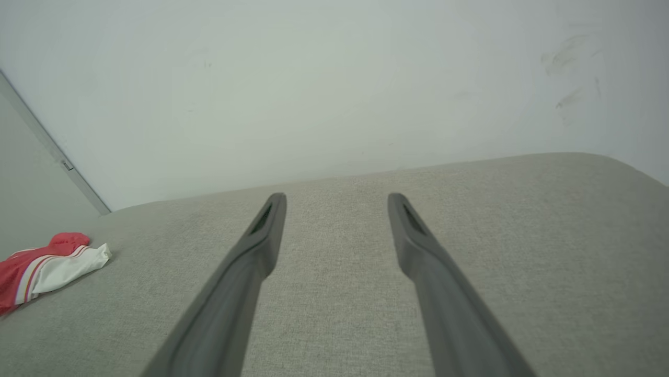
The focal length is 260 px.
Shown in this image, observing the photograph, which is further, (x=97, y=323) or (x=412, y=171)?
(x=412, y=171)

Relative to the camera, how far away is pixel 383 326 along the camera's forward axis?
0.218 meters

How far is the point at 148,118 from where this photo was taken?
2.236 ft

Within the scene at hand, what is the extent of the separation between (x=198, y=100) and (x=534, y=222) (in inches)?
27.95

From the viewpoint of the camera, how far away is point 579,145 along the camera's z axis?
0.541m

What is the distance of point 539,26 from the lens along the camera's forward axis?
1.471ft

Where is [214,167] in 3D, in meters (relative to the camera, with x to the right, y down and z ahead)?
(-0.343, -0.053, 0.730)

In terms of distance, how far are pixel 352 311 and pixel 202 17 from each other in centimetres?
63.7

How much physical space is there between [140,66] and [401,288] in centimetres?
76.1

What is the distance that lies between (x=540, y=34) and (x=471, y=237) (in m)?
0.446

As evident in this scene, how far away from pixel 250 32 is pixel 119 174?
0.655m

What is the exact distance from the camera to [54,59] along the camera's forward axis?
2.086 ft

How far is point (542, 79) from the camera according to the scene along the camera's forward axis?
0.489m

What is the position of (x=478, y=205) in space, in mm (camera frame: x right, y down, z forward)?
(184, 25, 320)

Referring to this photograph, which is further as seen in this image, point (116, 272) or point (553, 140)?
point (553, 140)

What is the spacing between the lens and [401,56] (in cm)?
51.3

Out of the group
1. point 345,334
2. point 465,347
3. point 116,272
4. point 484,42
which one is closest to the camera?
point 465,347

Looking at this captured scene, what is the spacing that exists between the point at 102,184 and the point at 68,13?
0.521 m

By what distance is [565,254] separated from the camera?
0.238m

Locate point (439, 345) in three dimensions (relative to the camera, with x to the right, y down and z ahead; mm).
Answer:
(26, 40, 62)

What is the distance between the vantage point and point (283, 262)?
30.8 cm

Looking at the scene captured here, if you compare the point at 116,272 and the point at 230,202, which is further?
the point at 230,202

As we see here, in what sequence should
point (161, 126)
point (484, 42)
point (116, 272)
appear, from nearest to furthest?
1. point (116, 272)
2. point (484, 42)
3. point (161, 126)
